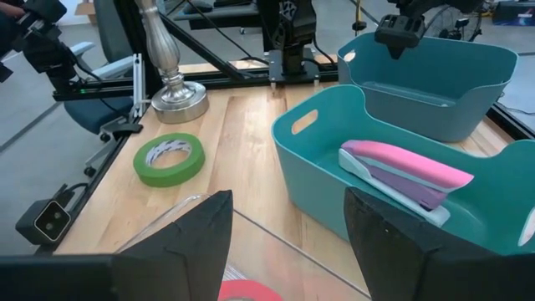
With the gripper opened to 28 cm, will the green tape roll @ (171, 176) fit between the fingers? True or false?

True.

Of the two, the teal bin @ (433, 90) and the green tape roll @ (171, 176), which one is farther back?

The teal bin.

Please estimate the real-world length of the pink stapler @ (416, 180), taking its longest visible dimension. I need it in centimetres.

14.0 cm.

